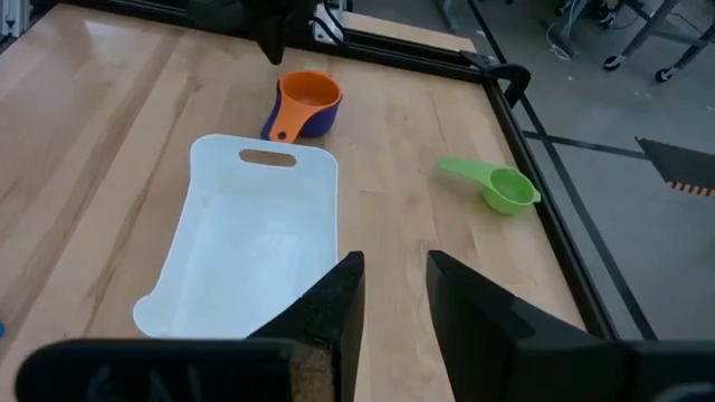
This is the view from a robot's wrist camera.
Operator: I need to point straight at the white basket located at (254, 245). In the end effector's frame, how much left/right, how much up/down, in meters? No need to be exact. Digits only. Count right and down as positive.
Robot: [-0.12, 0.11]
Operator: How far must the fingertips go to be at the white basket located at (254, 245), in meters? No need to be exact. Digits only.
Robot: 0.29
